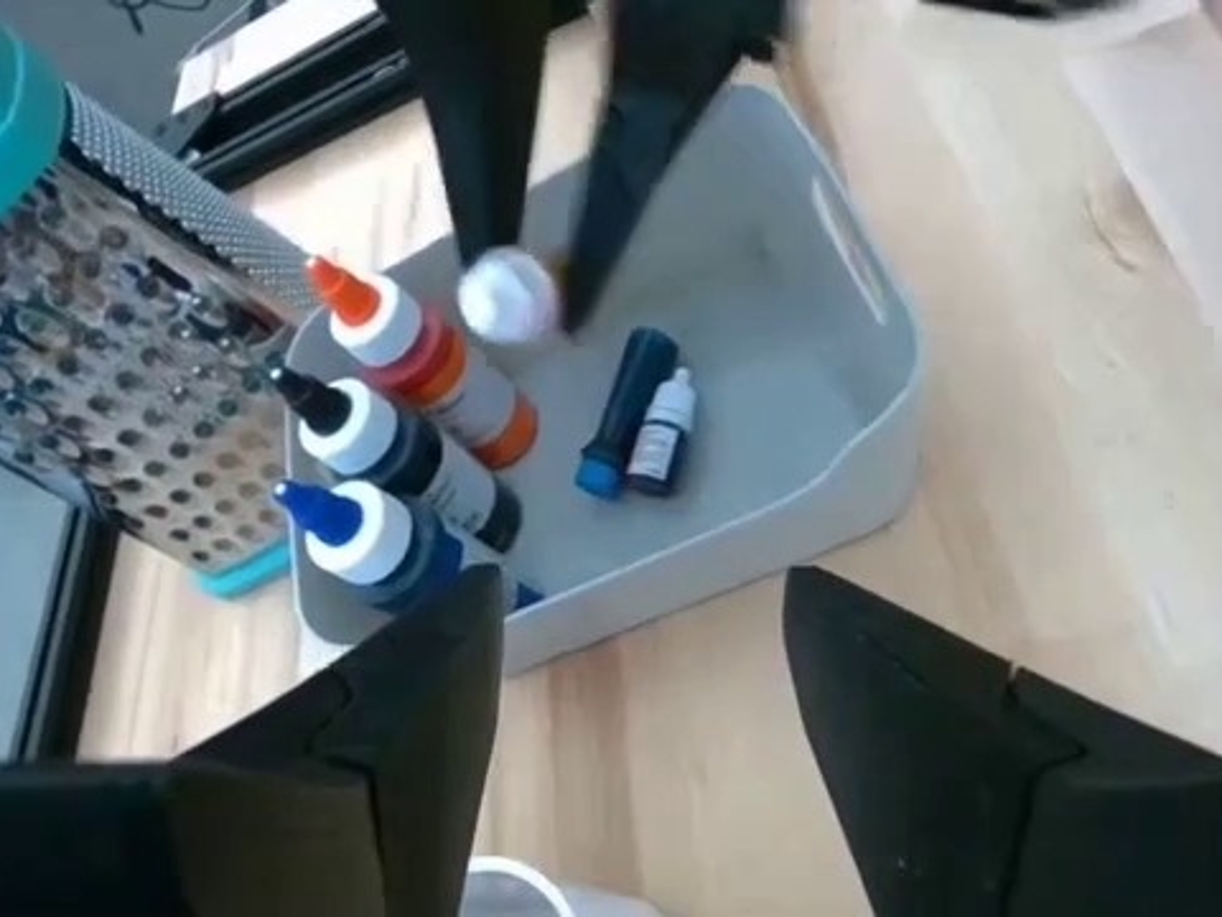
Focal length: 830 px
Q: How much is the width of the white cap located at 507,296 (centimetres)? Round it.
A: approx. 2 centimetres
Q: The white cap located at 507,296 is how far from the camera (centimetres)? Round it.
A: approx. 16 centimetres
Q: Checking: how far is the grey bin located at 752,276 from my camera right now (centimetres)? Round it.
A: approx. 31 centimetres
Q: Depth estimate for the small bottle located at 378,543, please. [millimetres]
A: approx. 230 millimetres
